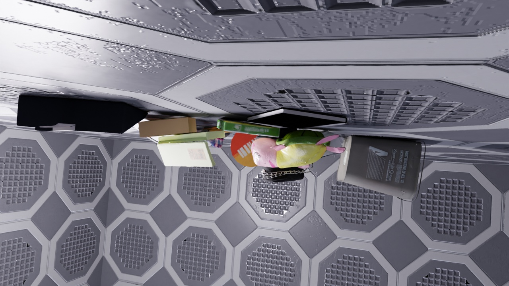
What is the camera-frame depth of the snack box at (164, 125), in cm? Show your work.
Edges: (139, 129), (196, 124)
True span across the line of sight ≈ 15.0 cm
Span in pixels = √((196 − 139)² + (129 − 124)²) = 57 px
Focal length ≈ 360 px
Distance = focal length × true span ÷ span in pixels = 360 × 15.0 ÷ 57 = 94.7 cm
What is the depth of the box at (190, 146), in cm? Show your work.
Edges: (157, 142), (224, 137)
True span across the line of sight ≈ 17.1 cm
Span in pixels = √((224 − 157)² + (142 − 137)²) = 67 px
Distance = focal length × true span ÷ span in pixels = 360 × 17.1 ÷ 67 = 91.9 cm
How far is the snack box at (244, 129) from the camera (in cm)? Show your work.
Edges: (217, 124), (279, 132)
True span across the line of sight ≈ 16.0 cm
Span in pixels = √((279 − 217)² + (132 − 124)²) = 63 px
Distance = focal length × true span ÷ span in pixels = 360 × 16.0 ÷ 63 = 91.4 cm
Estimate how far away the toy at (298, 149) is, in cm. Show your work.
Edges: (255, 164), (344, 147)
True span across the line of sight ≈ 22.4 cm
Span in pixels = √((344 − 255)² + (164 − 147)²) = 91 px
Distance = focal length × true span ÷ span in pixels = 360 × 22.4 ÷ 91 = 88.6 cm
